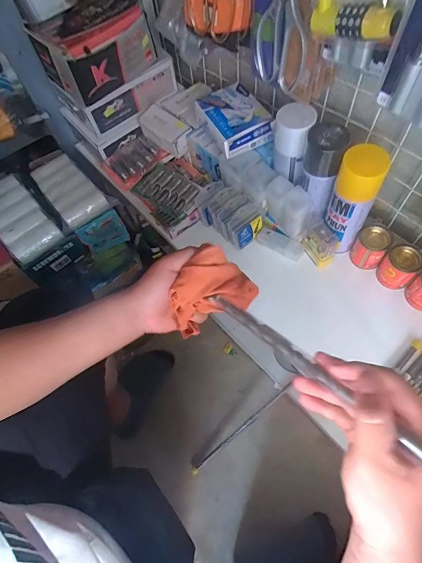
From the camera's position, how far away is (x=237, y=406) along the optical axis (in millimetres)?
860

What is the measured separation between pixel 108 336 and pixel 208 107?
1.554 ft

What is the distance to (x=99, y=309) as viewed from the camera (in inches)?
15.19

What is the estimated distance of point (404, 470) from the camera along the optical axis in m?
0.217

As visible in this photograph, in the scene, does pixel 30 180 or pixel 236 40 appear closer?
pixel 236 40

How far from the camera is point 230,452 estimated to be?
79.8 cm

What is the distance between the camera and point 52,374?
0.387m

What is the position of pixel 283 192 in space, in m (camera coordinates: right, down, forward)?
(0.124, -0.151, 0.546)

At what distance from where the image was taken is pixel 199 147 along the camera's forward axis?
2.232 ft

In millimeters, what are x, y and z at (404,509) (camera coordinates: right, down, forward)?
(135, 159, 217)

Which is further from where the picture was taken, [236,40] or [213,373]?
[213,373]

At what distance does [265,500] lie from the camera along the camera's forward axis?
72.9 centimetres

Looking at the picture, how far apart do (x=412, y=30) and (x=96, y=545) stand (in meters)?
0.545

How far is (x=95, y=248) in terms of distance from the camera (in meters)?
0.725

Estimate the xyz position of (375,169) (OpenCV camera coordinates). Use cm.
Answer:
(22.6, -15.3, 43.4)

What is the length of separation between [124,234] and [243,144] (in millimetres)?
333

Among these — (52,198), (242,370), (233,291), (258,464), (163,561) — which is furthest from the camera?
(242,370)

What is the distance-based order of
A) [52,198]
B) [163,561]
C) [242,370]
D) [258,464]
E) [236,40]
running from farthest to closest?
1. [242,370]
2. [258,464]
3. [52,198]
4. [236,40]
5. [163,561]

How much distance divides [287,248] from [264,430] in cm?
49.1

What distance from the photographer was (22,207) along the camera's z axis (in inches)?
26.12

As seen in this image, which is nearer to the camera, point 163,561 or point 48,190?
point 163,561

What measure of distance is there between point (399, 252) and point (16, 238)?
0.695 m

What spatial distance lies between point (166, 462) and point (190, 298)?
0.607 meters
